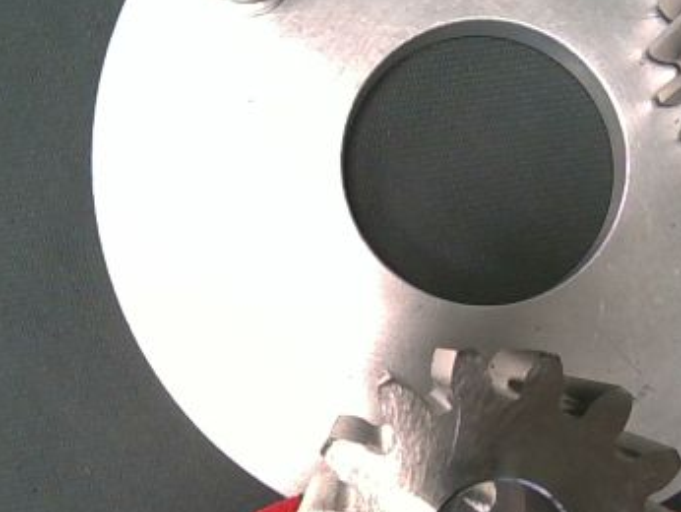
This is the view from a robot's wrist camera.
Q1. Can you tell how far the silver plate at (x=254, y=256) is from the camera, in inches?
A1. 5.3 inches

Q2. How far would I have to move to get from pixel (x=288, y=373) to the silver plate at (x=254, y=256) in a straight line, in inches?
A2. 0.8 inches

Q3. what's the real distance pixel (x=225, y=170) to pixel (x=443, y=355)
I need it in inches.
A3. 2.7 inches

